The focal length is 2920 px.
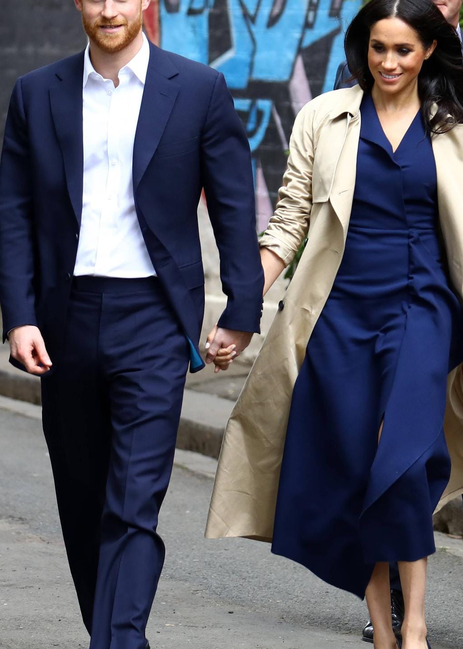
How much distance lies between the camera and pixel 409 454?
306 inches

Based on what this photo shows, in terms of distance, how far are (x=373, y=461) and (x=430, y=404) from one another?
0.22 m

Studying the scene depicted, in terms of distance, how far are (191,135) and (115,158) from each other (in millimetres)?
277

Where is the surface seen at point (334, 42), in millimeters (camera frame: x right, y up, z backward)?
(679, 1857, -19222)

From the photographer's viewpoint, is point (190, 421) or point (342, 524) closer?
point (342, 524)

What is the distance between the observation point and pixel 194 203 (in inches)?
321

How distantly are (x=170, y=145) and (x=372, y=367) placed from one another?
0.84 m

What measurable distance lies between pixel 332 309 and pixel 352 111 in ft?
1.94

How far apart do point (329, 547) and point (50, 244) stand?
3.80 ft

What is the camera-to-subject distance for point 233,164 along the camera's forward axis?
812 centimetres

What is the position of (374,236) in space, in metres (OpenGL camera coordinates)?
(0.40, 0.24, -8.13)

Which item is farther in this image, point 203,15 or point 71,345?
point 203,15

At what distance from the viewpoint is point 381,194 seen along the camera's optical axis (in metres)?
8.13

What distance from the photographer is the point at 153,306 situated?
786 cm

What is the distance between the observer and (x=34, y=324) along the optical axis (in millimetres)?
7940

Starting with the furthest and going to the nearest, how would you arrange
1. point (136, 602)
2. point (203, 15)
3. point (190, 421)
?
point (203, 15)
point (190, 421)
point (136, 602)

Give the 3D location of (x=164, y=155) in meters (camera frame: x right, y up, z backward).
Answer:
(-0.18, 0.46, -7.89)

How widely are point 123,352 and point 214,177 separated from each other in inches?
24.2

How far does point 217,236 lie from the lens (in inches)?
326

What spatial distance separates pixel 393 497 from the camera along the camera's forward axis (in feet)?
25.5

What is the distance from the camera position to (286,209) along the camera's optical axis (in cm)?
846

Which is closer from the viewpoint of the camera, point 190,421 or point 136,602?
point 136,602

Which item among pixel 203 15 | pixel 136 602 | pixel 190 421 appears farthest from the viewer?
pixel 203 15
